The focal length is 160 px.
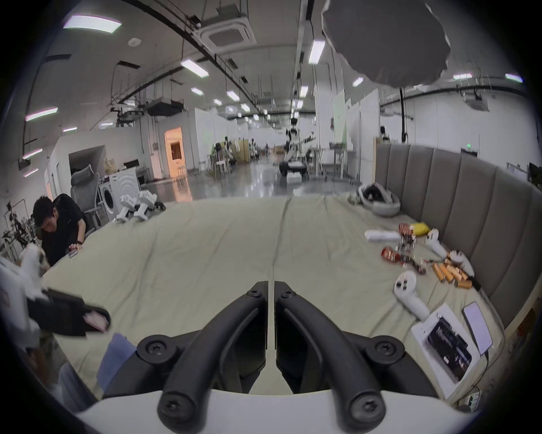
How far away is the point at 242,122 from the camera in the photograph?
21.211 ft

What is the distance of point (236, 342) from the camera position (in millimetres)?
57

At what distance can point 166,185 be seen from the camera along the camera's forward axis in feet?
16.894

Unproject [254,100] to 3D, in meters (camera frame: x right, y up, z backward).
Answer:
(-0.777, 5.532, -6.318)

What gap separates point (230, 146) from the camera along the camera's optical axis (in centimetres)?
656.0

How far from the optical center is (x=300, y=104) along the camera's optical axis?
603.9cm

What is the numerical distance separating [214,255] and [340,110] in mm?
4262

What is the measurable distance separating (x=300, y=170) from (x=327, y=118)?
2.873 m

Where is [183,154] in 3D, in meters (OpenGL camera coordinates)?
(-3.952, 2.868, -6.248)

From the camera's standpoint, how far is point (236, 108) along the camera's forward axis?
6.330 metres

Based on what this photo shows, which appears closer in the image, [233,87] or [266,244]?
[266,244]

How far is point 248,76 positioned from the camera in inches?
211.88

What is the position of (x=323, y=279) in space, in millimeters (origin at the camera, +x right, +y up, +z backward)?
(131, -156, -373)

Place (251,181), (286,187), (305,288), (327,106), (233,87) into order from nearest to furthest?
(305,288), (286,187), (251,181), (327,106), (233,87)

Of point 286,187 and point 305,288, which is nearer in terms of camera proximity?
point 305,288

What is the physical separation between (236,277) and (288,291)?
345mm

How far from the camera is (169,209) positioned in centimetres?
94.8

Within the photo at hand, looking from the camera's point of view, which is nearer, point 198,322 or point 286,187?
point 198,322

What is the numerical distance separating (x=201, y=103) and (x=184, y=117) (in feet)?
3.524

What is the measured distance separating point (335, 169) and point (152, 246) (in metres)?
4.847

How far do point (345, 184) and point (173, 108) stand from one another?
726.2 centimetres

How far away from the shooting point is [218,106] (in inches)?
244.05

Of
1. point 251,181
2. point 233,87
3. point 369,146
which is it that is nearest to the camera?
point 369,146
